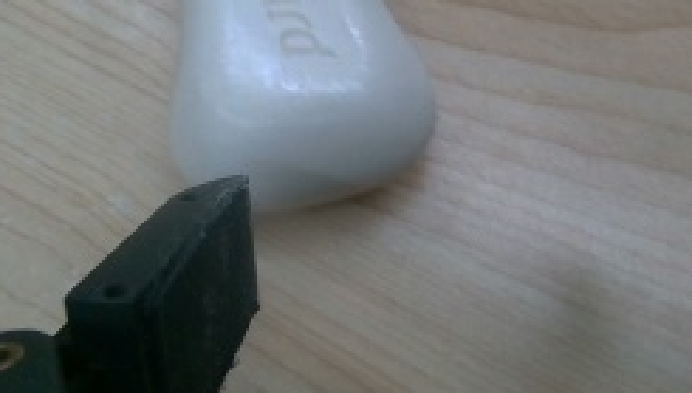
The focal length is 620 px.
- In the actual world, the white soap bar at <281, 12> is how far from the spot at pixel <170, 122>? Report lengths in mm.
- 29 millimetres
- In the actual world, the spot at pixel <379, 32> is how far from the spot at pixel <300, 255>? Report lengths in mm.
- 49 millimetres
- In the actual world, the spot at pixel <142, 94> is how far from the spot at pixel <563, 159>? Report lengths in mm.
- 96 millimetres
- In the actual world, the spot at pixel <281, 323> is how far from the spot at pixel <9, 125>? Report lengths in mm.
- 76 millimetres
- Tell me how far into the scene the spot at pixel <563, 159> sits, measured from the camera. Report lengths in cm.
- 13.1 centimetres
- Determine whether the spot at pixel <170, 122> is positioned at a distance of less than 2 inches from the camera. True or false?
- False
